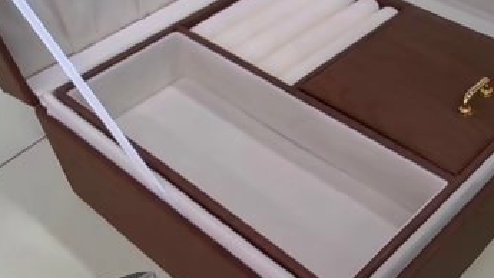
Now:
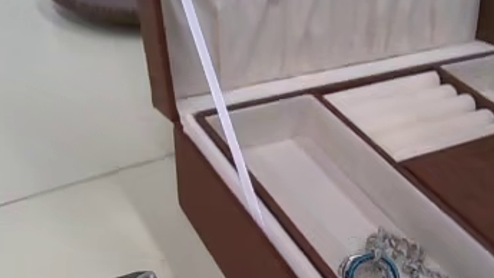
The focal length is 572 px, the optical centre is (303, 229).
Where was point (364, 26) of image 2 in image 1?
out of view
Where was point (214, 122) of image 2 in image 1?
[77, 96]
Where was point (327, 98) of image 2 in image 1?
[195, 30]
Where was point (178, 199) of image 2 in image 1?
[71, 187]
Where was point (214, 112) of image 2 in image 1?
[72, 85]
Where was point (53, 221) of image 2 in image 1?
out of view
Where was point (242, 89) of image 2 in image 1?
[100, 43]
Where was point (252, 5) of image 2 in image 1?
out of view
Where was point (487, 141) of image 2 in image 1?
[377, 35]
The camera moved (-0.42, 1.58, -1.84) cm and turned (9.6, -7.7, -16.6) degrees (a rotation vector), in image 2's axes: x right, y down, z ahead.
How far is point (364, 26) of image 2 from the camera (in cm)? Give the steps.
Match in image 1: out of view, so can't triangulate
Estimated depth ≈ 33.1 cm
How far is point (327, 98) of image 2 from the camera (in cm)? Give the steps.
Match in image 1: (195, 30)
Lens distortion: small
Corrected for the turn = (195, 30) rotated by (-9.6, 7.7, 16.6) degrees = (320, 122)
Parallax in y = 122 - 98 = 24 px
Pixels from centre = 122 - 229 = -107 px
Depth = (focal length · move down - pixels from centre · move ahead) / parallax = (572 · 1.58 - (-107) · (-1.84)) / 24 = (903.76 - 196.88) / 24 = 706.88 / 24 = 29.5 cm
